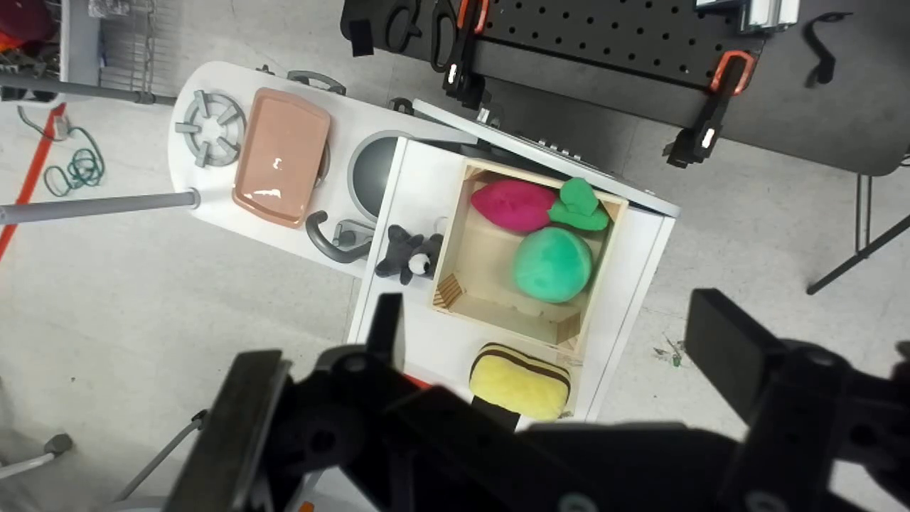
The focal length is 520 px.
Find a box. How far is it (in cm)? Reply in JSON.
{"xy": [478, 294], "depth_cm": 50.0}
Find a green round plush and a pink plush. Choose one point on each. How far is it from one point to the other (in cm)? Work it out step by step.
Green round plush: at (551, 267), depth ≈ 41.3 cm
Pink plush: at (513, 201), depth ≈ 42.2 cm
Gap in the image plane ≈ 6.1 cm
Depth gap = 42.2 − 41.3 = 0.9 cm
Distance = √(gap in the image plane² + depth gap²) = √(6.1² + 0.9²) = 6.2 cm
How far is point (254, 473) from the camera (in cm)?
8.3
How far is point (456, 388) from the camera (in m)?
0.53
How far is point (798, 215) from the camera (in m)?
1.12
